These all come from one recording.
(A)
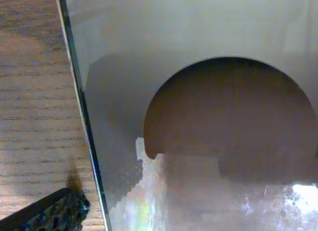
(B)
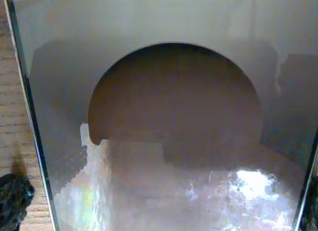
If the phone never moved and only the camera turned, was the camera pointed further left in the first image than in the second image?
yes

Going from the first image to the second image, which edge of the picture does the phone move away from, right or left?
right

